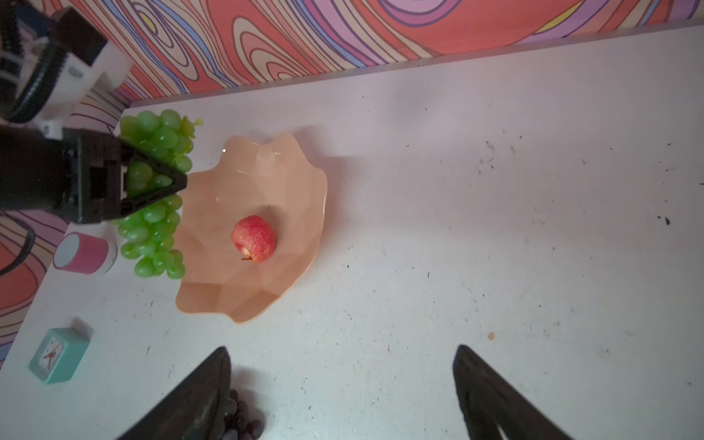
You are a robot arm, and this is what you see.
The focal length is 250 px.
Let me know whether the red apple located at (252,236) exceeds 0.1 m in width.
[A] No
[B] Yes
[A]
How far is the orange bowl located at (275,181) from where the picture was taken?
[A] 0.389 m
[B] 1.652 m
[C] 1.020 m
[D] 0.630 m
[A]
